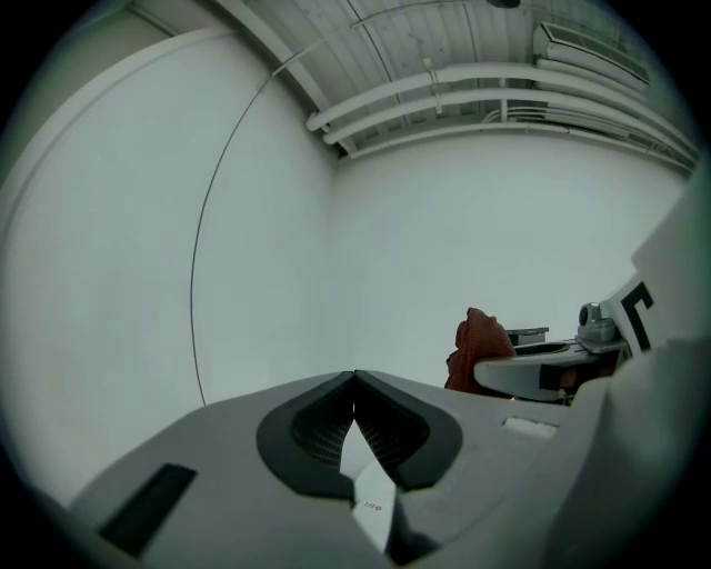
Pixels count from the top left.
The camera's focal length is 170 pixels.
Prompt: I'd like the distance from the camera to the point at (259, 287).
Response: Looks like 729 mm.

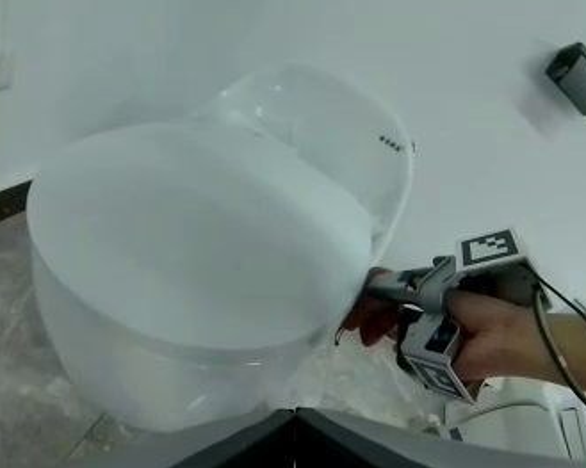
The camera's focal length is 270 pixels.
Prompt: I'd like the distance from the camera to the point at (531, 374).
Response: Looks like 151 mm.

